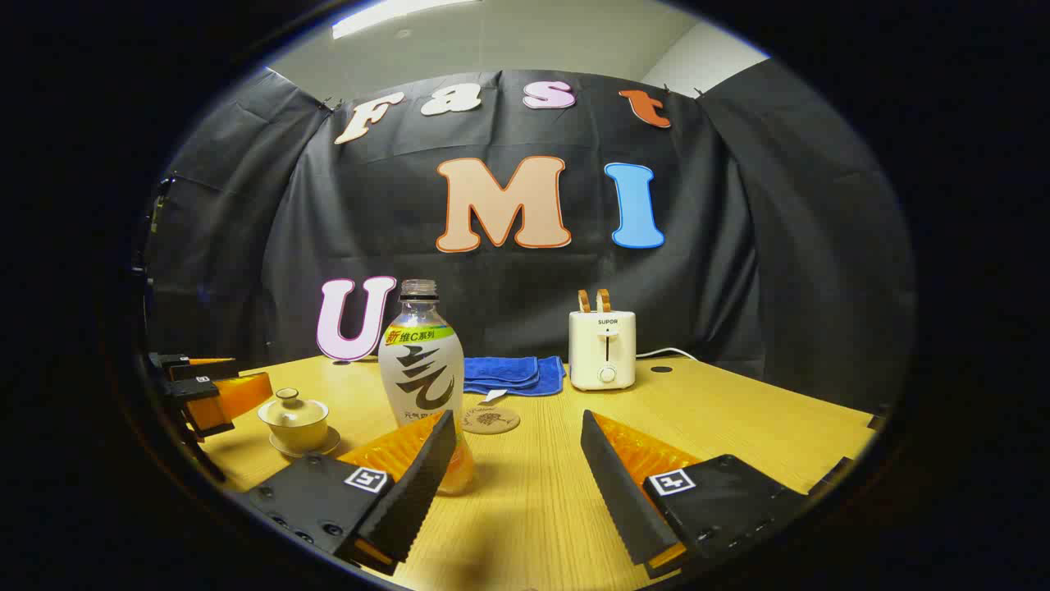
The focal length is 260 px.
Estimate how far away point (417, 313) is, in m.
0.178
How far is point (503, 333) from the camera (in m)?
0.761
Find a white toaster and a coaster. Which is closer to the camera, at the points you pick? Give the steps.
White toaster: at (604, 348), depth: about 46.5 cm
Coaster: at (490, 420), depth: about 35.7 cm
Compare the depths: 35.7 < 46.5
Answer: coaster
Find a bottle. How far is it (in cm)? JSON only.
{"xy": [422, 377], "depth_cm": 15.8}
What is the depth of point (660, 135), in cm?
67.2
